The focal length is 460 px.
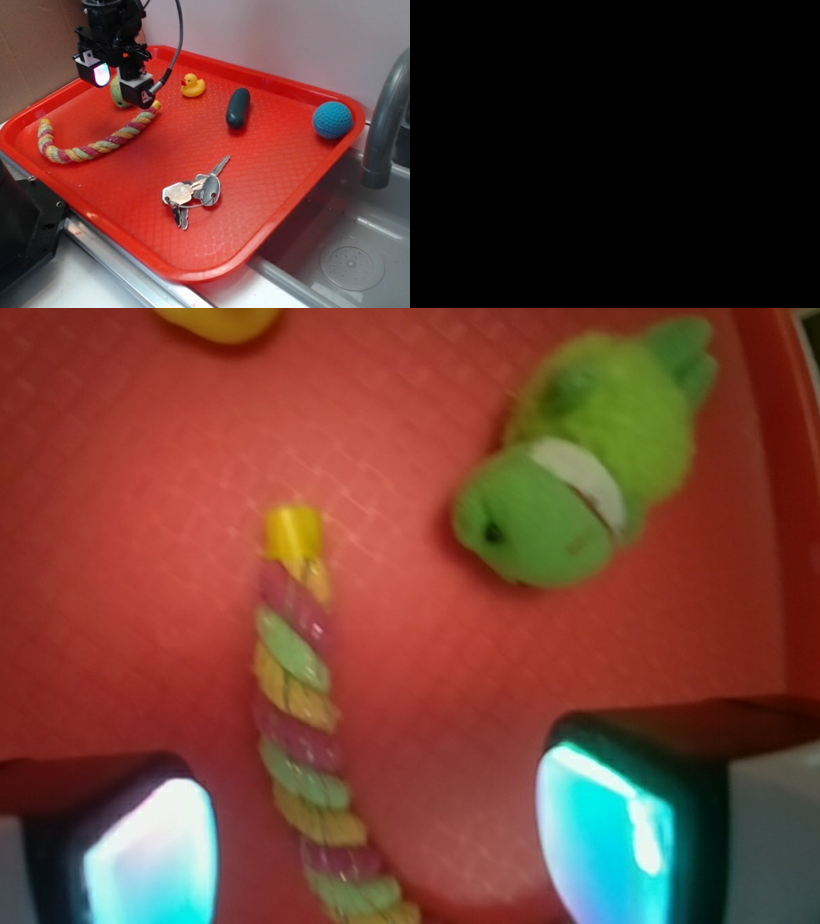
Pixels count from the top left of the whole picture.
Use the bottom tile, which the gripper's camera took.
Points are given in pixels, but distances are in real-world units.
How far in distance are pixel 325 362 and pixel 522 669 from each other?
96 millimetres

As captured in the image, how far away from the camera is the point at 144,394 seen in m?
0.10

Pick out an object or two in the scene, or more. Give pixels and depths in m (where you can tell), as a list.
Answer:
- rope (291,533)
- round green plush toy (584,479): 0.095 m

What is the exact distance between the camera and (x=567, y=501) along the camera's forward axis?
0.313ft

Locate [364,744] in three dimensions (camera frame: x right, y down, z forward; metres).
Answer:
(-0.012, 0.034, 0.119)

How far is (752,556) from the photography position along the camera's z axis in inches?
5.81

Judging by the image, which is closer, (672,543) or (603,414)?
(603,414)

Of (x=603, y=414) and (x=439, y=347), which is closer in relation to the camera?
(x=603, y=414)

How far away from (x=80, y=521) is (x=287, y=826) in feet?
0.30

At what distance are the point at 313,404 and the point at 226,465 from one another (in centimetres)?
2.7

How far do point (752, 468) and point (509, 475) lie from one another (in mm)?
106

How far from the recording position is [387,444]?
0.380ft

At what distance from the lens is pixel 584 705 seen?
135 millimetres

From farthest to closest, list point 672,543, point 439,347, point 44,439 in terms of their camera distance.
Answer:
point 672,543 > point 439,347 > point 44,439

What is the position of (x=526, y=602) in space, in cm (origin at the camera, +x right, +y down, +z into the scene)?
(3.2, -0.3, 12.8)

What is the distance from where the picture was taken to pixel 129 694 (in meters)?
0.10

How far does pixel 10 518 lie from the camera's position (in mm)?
95

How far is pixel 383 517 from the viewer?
0.12 metres
